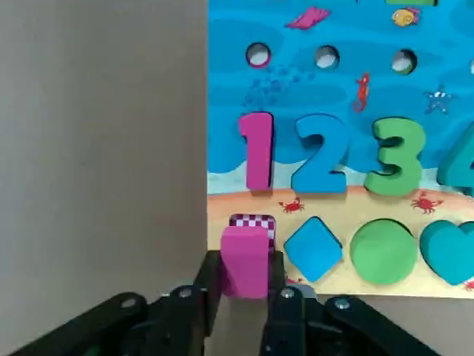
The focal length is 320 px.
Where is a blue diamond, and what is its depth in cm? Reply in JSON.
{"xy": [311, 248], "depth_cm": 16.1}
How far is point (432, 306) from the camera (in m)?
0.178
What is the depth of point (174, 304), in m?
0.101
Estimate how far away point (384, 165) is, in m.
0.157
